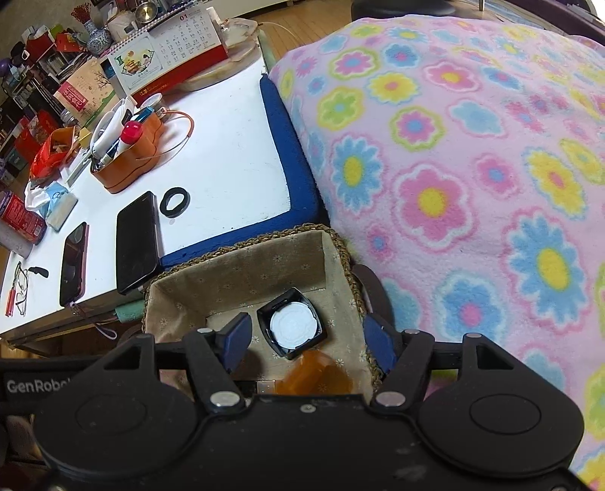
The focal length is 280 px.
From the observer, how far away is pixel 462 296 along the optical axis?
16.2cm

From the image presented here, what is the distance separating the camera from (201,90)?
536mm

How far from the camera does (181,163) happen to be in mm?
417

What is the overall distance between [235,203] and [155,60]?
1.467ft

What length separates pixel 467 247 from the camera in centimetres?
16.8

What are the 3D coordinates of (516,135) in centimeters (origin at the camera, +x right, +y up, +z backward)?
(17.8, 9.8, -18.0)

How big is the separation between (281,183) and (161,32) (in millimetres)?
493

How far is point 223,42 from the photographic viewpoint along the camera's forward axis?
0.510 meters

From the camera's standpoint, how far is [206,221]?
34.4 cm

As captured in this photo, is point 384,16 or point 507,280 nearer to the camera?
point 507,280

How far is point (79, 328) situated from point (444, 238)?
0.605m

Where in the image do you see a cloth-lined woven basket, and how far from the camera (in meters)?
(242,264), 0.288 meters

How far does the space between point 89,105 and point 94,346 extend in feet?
2.124

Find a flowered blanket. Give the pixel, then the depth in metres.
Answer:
[454, 170], 0.188 metres

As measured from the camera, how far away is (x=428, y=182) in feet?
0.642

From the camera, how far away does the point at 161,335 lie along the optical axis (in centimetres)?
27.9

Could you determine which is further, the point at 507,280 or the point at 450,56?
the point at 450,56

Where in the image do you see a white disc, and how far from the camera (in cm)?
(293,327), 30.9 cm

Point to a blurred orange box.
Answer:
(314, 374)

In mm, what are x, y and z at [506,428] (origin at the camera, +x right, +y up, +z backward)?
(40, -37, -38)

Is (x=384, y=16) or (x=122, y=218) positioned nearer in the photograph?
(x=122, y=218)
